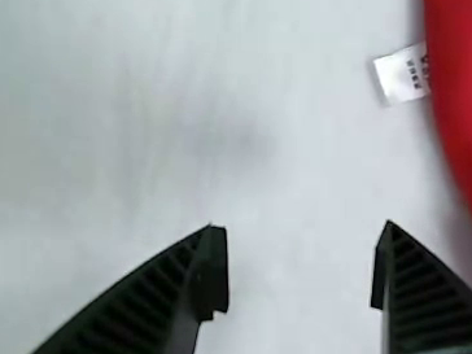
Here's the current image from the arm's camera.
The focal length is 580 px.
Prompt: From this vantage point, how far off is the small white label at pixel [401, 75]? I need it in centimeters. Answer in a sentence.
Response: Measured from the camera, the small white label at pixel [401, 75] is 17.8 cm away.

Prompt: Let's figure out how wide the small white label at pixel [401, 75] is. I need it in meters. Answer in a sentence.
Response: The small white label at pixel [401, 75] is approximately 0.017 m in width.

